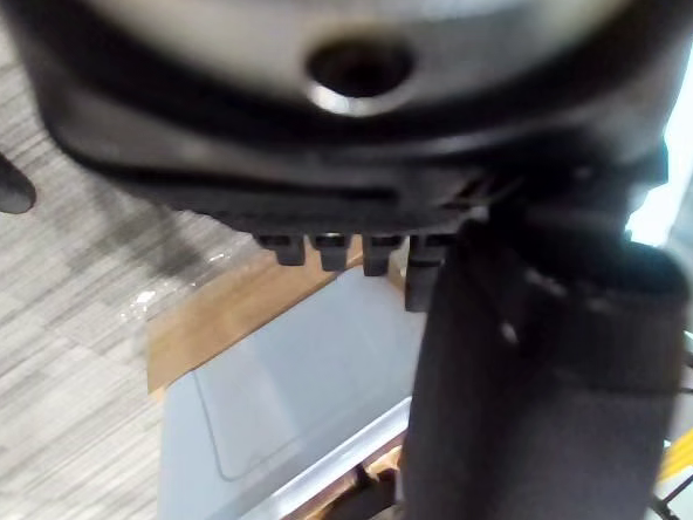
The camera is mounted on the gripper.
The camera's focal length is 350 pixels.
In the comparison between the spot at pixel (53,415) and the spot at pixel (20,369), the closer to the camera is the spot at pixel (20,369).
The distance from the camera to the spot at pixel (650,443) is 4.2 cm.
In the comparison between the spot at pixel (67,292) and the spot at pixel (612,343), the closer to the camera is the spot at pixel (612,343).
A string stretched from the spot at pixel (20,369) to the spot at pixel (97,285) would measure 29.6 cm.
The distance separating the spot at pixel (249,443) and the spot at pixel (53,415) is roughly 83.3 cm.
